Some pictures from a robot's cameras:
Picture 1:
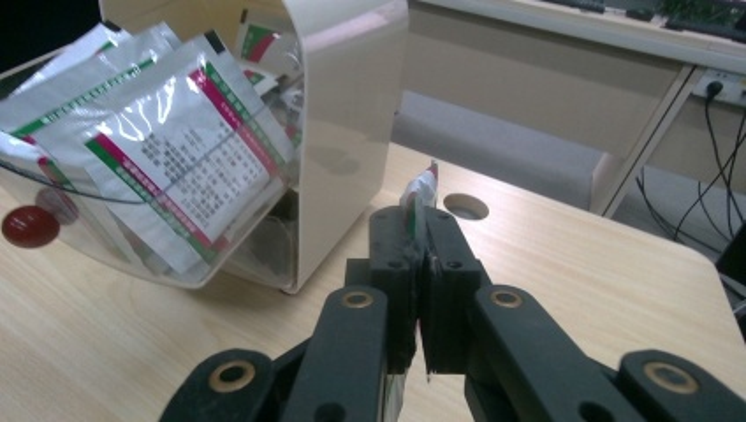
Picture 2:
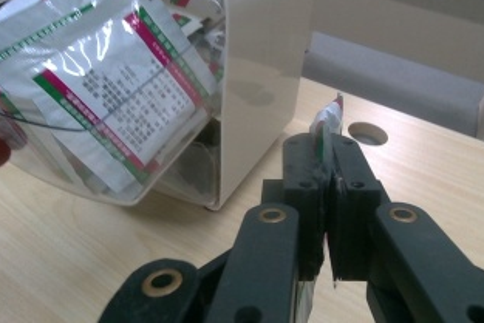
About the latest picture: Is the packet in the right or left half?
Left.
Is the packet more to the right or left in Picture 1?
Left.
